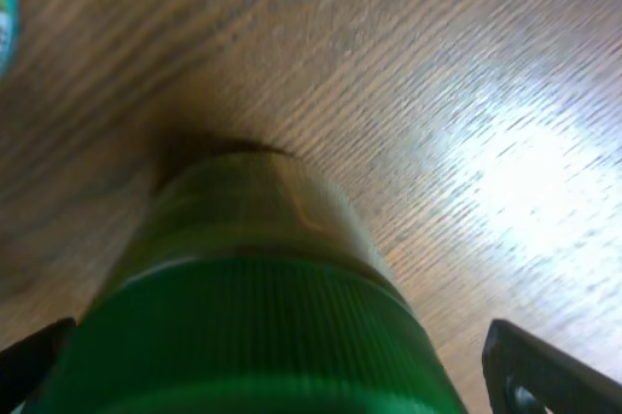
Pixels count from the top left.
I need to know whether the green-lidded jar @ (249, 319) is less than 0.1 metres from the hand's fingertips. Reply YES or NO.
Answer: YES.
